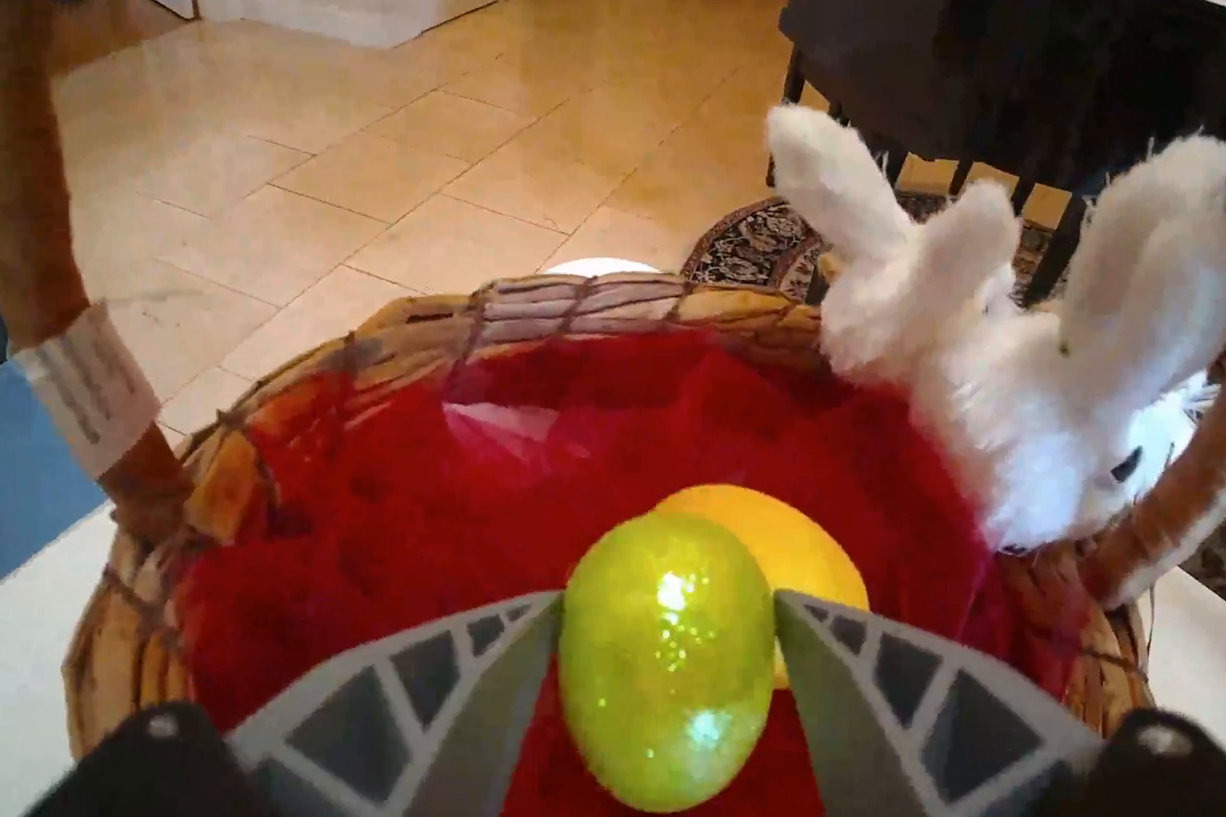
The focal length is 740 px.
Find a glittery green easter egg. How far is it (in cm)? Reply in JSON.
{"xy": [666, 655], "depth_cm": 11.0}
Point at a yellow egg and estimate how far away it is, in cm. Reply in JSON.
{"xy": [802, 539], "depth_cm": 15.3}
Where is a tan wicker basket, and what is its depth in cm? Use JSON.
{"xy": [134, 655], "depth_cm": 12.7}
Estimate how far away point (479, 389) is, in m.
0.216
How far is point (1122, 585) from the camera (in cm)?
16.3
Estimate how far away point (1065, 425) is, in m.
0.155
